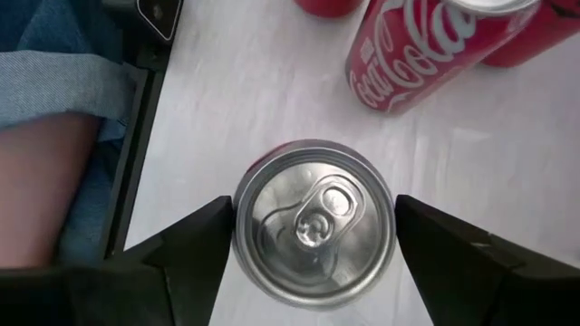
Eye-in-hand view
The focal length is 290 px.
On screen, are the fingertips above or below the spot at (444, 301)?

above

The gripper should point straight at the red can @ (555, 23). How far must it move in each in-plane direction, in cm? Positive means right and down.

14.7, -7.2

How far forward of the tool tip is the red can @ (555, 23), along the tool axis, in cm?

9.6

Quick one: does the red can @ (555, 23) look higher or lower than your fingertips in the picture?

higher

